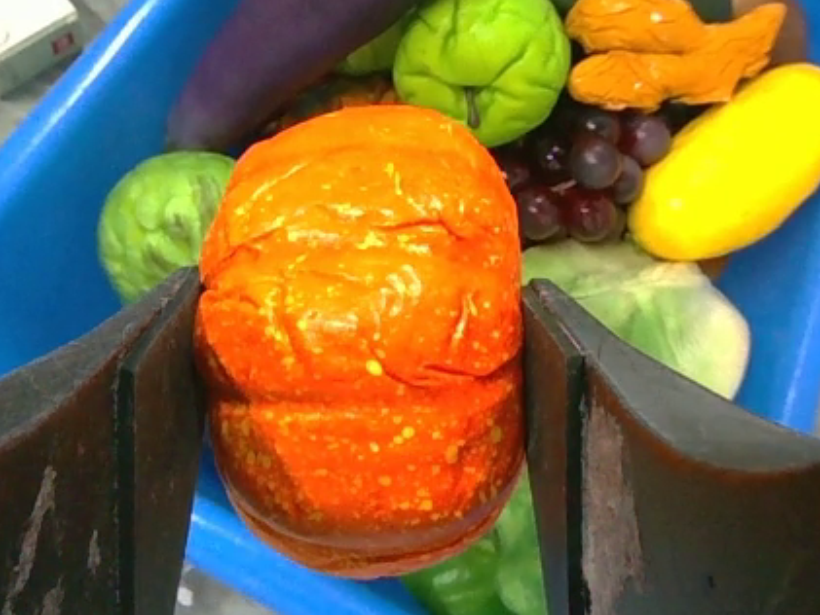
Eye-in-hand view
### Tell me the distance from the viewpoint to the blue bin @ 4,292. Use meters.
Roughly 0.307 meters from the viewpoint.

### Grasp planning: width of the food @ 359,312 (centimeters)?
Somewhere near 4.9 centimeters.

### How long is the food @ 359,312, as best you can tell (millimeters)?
Maybe 75 millimeters.

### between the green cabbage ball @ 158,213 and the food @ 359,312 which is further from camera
I think the green cabbage ball.

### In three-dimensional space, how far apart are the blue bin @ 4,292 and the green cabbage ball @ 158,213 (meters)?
Just about 0.065 meters.

